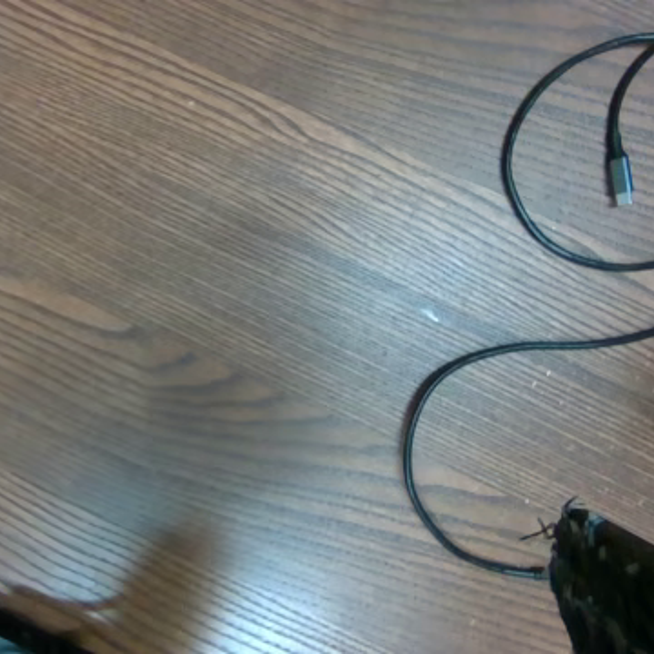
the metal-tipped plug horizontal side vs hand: right
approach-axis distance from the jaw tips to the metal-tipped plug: 28.3 cm
